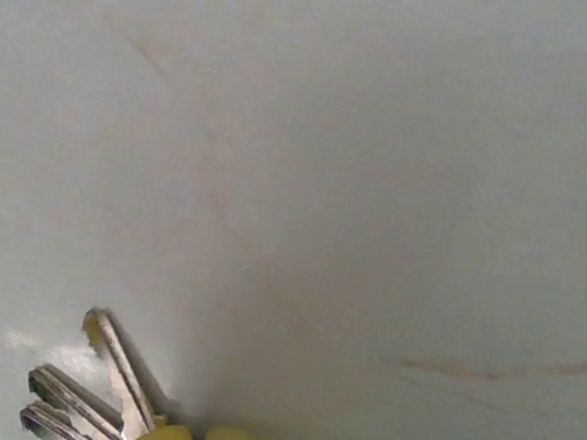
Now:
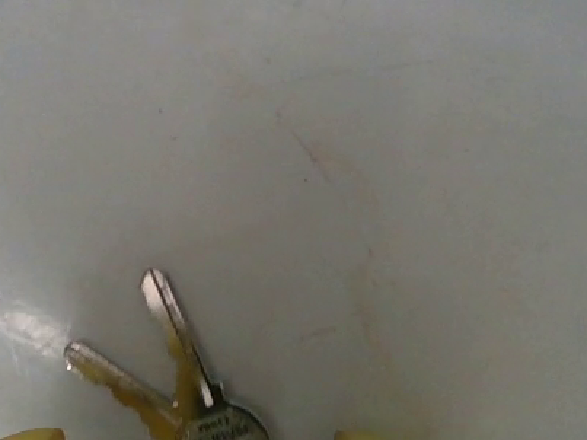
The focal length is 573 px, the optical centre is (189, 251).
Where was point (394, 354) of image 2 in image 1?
[253, 238]
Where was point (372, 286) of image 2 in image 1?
[219, 170]
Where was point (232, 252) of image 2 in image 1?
[88, 159]
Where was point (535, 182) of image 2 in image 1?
[354, 36]
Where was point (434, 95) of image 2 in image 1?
out of view
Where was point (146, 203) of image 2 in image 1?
[7, 124]
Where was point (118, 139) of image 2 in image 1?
out of view
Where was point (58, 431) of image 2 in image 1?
on the gripper
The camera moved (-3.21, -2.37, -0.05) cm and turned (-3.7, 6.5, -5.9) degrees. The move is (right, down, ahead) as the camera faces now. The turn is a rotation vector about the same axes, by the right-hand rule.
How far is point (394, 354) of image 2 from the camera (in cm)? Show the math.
Same point in image 1: (253, 238)
Lens distortion: small
Corrected for the turn = (253, 238) rotated by (3.7, -6.5, 5.9) degrees = (191, 204)
Shift in x = 191 - 394 = -203 px
Pixels from centre = 191 - 189 = 2 px
Depth = (focal length * move right - pixels from centre * move ahead) / shift = (573 * (-3.21) - 2 * (-0.05)) / (-203) = (-1839.33 - (-0.1)) / (-203) = -1839.23 / (-203) = 9.1 cm
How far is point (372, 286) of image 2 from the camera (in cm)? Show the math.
Same point in image 1: (219, 170)
Lens distortion: small
Corrected for the turn = (219, 170) rotated by (3.7, -6.5, 5.9) degrees = (164, 132)
Shift in x = 164 - 372 = -208 px
Pixels from centre = 164 - 189 = -25 px
Depth = (focal length * move right - pixels from centre * move ahead) / shift = (573 * (-3.21) - (-25) * (-0.05)) / (-208) = (-1839.33 - 1.25) / (-208) = -1840.58 / (-208) = 8.8 cm
